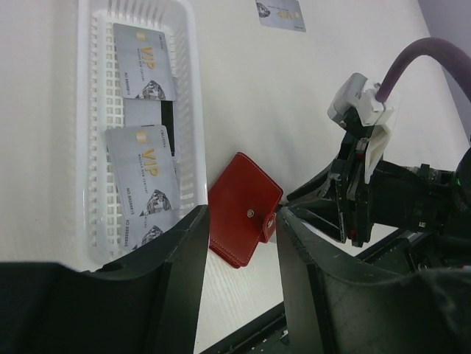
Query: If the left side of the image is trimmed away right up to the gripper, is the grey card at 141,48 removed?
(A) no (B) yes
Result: (B) yes
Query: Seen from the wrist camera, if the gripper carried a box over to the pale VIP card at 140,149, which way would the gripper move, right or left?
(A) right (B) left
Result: (B) left
